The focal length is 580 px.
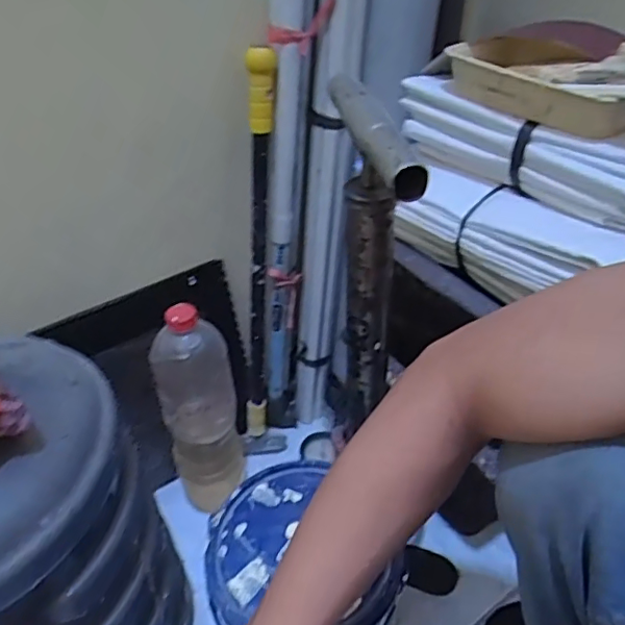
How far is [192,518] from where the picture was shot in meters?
0.795

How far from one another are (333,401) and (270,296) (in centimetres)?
24.2

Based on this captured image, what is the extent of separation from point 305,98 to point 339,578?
0.485m

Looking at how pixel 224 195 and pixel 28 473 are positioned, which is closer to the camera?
pixel 28 473

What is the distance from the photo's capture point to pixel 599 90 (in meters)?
0.426

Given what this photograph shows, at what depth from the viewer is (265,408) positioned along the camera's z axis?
2.667ft

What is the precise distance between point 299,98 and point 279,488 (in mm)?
409

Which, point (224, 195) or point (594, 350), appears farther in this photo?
point (224, 195)

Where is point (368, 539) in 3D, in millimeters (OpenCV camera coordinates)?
(32, 132, 341)

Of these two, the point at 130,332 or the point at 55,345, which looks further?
the point at 130,332

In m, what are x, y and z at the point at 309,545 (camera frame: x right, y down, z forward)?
(-0.002, 0.139, 0.349)

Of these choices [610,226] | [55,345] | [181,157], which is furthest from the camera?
[181,157]

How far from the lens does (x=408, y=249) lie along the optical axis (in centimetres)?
58.2

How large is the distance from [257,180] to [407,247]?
0.191 meters

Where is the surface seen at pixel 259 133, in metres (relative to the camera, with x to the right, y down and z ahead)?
(-0.056, -0.189, 0.619)

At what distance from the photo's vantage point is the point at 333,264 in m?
0.769

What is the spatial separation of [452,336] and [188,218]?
430 mm

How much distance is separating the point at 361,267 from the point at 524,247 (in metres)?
0.135

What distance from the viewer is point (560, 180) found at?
46.0 centimetres

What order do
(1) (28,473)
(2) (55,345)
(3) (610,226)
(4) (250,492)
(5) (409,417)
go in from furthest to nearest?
(4) (250,492)
(2) (55,345)
(3) (610,226)
(1) (28,473)
(5) (409,417)

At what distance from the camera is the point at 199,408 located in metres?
0.653

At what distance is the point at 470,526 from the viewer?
2.456ft

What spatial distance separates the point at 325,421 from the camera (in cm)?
87.6
